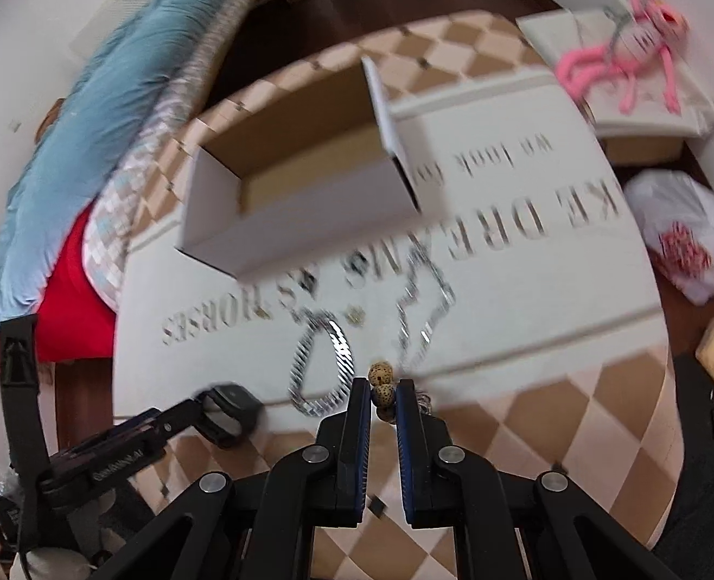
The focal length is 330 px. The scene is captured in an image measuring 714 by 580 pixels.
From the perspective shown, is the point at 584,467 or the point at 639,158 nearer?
the point at 584,467

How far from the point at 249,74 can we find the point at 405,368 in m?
1.671

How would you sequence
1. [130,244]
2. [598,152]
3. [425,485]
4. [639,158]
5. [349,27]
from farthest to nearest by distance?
[349,27], [639,158], [130,244], [598,152], [425,485]

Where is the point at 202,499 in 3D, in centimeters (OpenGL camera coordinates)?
(-3.4, -4.4, -5.6)

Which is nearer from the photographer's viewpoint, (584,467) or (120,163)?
(584,467)

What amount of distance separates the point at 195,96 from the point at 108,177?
27.8cm

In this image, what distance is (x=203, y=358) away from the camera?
29.2 cm

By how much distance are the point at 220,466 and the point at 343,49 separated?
0.497m

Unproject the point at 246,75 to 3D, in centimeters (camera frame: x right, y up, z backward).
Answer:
(-56.5, 105.7, -134.3)

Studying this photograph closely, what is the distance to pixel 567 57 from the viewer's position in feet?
1.569

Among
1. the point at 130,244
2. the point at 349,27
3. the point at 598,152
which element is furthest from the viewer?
the point at 349,27

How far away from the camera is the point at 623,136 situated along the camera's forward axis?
44.5cm

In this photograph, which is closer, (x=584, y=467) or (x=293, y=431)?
(x=584, y=467)

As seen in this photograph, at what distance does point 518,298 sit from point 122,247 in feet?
1.819

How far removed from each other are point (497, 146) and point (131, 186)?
577 mm

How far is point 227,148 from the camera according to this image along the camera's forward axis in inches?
11.55

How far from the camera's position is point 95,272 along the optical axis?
0.427 meters

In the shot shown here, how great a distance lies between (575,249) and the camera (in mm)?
193

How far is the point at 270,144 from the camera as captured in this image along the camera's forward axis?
29.9 centimetres

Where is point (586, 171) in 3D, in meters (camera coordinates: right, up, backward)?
(0.176, 0.095, -0.203)

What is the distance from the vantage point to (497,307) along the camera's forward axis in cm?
20.5

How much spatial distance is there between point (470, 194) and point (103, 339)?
2.501 feet

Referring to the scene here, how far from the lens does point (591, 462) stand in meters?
0.151
